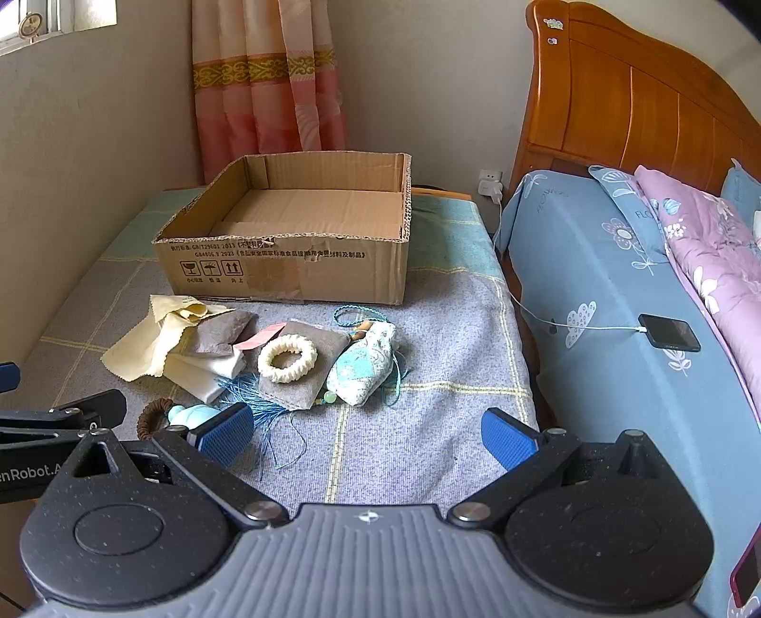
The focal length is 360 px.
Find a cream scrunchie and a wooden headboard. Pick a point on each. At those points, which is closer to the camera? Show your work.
Cream scrunchie: at (297, 344), depth ~ 27.8 cm
Wooden headboard: at (614, 97), depth ~ 74.0 cm
Compare the depths: 27.8 < 74.0
Closer to the camera: cream scrunchie
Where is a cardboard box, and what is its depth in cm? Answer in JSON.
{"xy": [342, 249], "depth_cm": 29.6}
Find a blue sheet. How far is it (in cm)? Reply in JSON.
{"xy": [603, 385], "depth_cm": 56.6}
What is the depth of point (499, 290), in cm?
36.9
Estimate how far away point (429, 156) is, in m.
1.13
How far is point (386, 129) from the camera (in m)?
1.06
